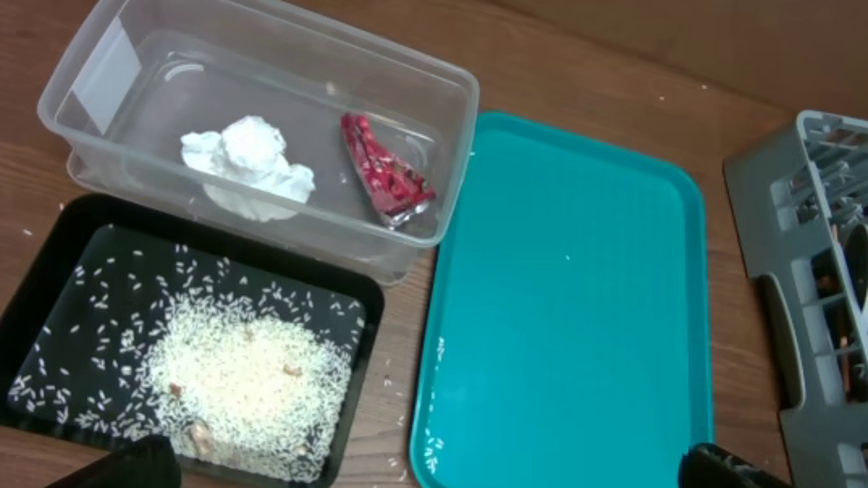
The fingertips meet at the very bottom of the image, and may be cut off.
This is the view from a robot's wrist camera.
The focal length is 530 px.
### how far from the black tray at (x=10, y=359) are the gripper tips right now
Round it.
Estimated at 43 centimetres.

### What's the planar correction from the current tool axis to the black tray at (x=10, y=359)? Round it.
Go 32 centimetres left and 15 centimetres down.

